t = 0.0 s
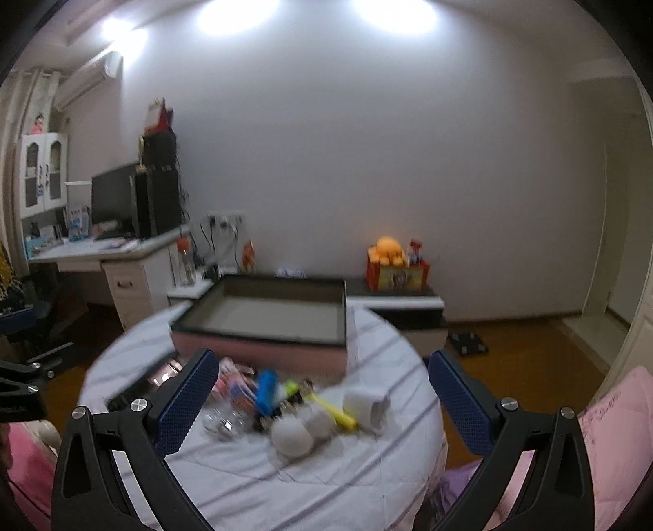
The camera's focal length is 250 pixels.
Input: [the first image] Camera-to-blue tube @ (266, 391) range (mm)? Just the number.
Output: 275
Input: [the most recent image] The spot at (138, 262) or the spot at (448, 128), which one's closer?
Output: spot at (138, 262)
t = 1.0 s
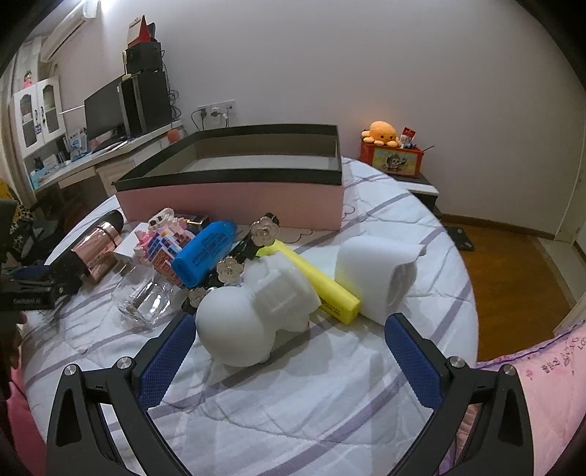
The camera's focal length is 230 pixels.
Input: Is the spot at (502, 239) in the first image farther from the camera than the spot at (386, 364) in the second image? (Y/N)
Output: Y.
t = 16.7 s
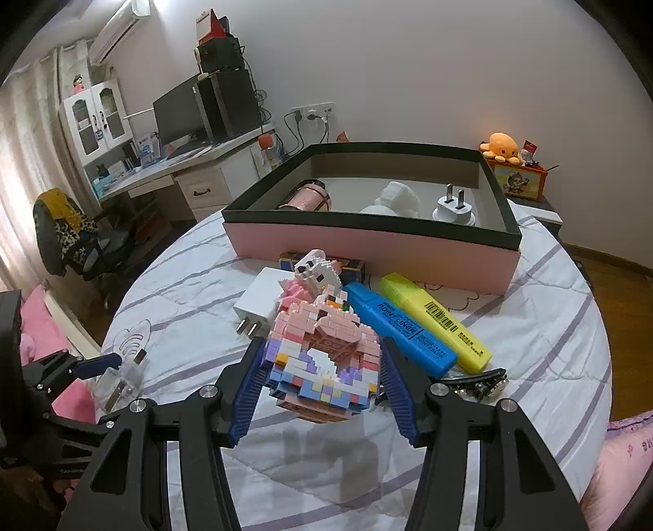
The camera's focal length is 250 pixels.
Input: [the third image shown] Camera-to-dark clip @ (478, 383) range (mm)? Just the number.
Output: 120
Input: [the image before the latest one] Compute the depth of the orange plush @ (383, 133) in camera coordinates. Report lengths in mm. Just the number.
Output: 950
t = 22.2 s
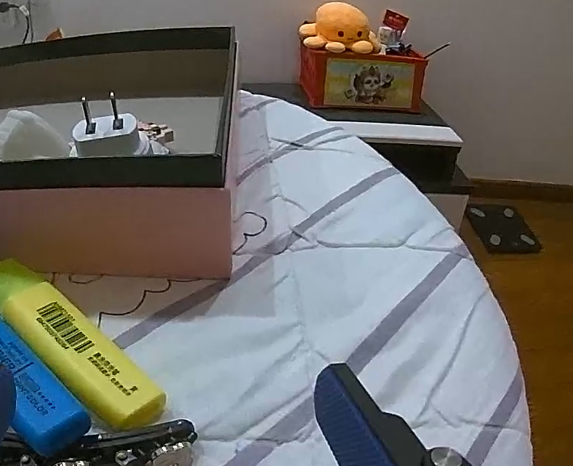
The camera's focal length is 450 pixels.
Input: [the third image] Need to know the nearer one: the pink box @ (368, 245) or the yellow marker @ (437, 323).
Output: yellow marker
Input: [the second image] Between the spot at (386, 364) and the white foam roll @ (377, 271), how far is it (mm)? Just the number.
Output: 54
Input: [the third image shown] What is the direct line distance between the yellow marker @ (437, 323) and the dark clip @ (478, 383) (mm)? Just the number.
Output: 49
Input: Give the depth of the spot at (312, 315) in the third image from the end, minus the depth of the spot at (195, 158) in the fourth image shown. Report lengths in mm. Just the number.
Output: -23
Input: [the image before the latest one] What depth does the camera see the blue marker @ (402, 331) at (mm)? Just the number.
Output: 151
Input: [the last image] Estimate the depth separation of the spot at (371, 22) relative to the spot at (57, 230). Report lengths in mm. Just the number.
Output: 1071
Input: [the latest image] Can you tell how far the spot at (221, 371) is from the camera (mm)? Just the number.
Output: 153
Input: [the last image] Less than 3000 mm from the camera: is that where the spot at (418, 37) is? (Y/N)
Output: Y.
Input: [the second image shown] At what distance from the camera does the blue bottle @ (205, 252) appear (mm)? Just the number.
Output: 144
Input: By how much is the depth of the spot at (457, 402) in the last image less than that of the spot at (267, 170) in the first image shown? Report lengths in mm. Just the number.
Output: 1155
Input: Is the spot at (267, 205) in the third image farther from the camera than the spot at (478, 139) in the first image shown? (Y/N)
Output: N.
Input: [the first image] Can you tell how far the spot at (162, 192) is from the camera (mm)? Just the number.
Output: 1097
